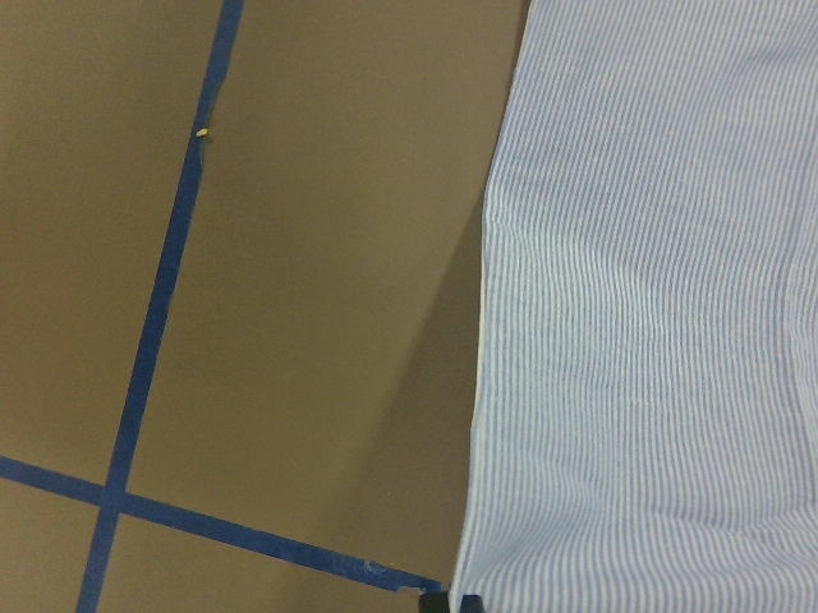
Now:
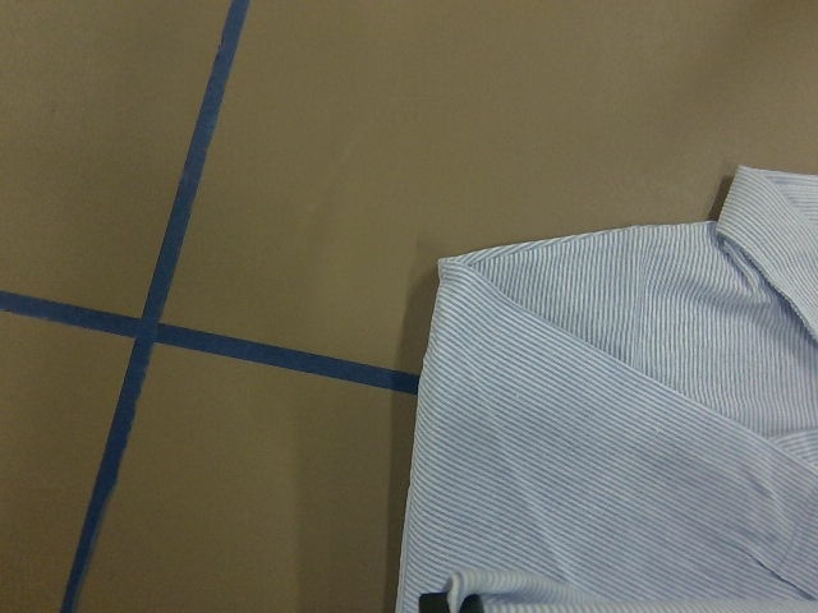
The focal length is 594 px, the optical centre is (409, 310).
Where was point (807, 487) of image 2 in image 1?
out of view
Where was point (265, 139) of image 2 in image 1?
out of view
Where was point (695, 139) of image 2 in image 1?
out of view
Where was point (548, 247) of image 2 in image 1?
out of view
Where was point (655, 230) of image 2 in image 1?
out of view
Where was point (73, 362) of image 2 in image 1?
out of view
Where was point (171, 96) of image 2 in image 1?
out of view
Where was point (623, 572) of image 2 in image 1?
out of view
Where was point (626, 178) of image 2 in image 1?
out of view
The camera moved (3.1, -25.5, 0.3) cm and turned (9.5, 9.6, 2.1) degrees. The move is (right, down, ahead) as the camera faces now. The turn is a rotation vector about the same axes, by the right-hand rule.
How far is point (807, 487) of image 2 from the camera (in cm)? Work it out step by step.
In image 1: out of view, so can't triangulate
Estimated depth: about 30.3 cm
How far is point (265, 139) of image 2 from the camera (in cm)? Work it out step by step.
In image 1: out of view, so can't triangulate
Estimated depth: about 32.1 cm
